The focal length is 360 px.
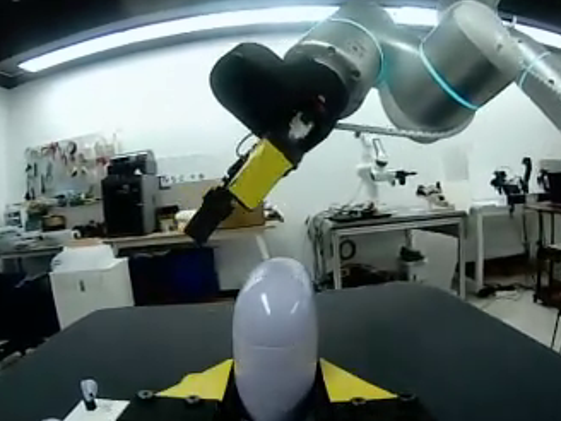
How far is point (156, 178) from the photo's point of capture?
2.818m

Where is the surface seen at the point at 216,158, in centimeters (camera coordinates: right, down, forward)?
(-55.7, -45.6, 309.4)

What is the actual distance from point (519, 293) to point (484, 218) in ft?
2.857

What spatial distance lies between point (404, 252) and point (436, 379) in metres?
2.827

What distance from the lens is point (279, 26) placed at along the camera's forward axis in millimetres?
3127

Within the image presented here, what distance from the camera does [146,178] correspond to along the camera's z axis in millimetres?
2664

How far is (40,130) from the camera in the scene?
3084 millimetres

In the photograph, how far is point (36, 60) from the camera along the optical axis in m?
2.576

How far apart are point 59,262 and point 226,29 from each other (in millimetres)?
2495

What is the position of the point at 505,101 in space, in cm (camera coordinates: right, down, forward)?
(234.4, -116.5, 313.2)

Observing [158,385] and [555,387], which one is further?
[158,385]

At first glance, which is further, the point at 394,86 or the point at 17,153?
the point at 17,153

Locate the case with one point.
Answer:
[274, 344]

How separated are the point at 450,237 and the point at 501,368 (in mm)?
2459

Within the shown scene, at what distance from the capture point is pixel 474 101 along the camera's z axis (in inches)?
13.06

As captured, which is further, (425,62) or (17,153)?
(17,153)

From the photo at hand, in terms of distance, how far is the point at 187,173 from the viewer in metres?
3.078

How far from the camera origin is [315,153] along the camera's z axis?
3.105 meters
